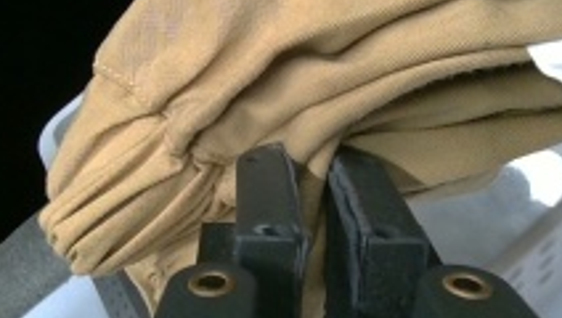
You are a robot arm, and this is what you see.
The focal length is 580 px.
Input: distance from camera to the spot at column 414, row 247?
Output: The camera is 8 centimeters from the spot at column 414, row 247.
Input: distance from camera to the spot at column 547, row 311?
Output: The camera is 24 centimeters from the spot at column 547, row 311.
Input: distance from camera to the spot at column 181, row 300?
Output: The camera is 7 centimeters from the spot at column 181, row 300.
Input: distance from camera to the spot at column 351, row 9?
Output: The camera is 10 centimeters from the spot at column 351, row 9.
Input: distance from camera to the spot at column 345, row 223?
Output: The camera is 9 centimeters from the spot at column 345, row 223.
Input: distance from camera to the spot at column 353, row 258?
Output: The camera is 8 centimeters from the spot at column 353, row 258.
